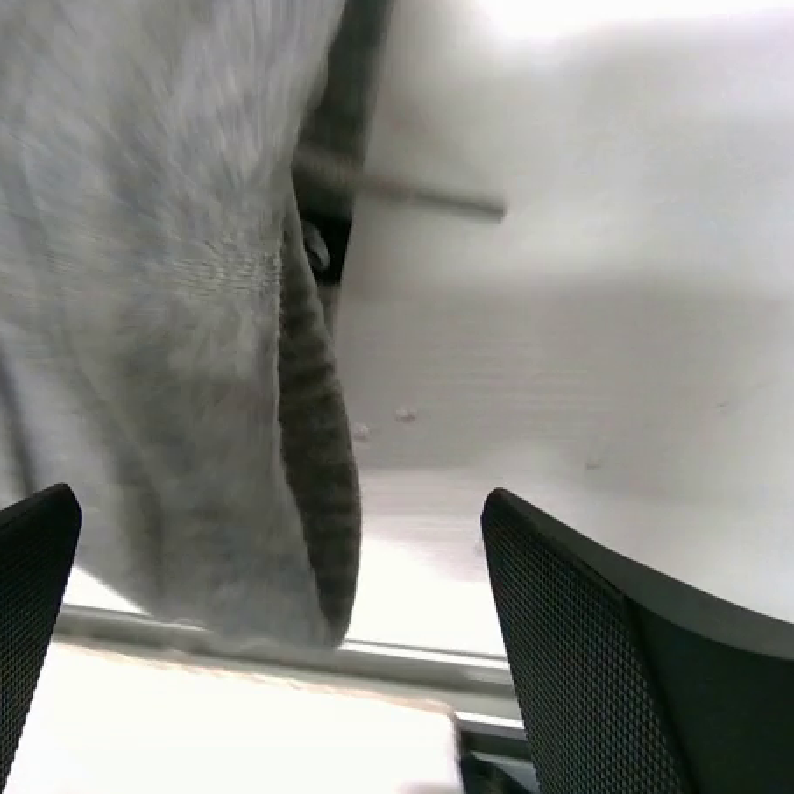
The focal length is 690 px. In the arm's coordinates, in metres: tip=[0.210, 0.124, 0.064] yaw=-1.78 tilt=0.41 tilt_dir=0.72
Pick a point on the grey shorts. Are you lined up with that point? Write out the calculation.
Grey shorts: at (97, 256)
Going straight down, the gripper lands at: (341, 388)
Error right in the image ~ -0.074 m
Error up in the image ~ 0.025 m
Image right, in the arm's axes = (cos(yaw), sin(yaw)) = (cos(-1.78), sin(-1.78)) = (-0.208, -0.978)
Image up, in the arm's axes = (-sin(yaw), cos(yaw)) = (0.978, -0.208)
Move = error right * image right + error up * image up = -0.074 * (-0.208, -0.978) + 0.025 * (0.978, -0.208) = (0.040, 0.067) m
Goal = tip + move = (0.210, 0.124) + (0.040, 0.067) = (0.250, 0.191) m
Length of the move = sqrt(0.040**2 + 0.067**2) = 0.078 m
Lined up (within 0.02 m)? 0.078 >= 0.02, so no
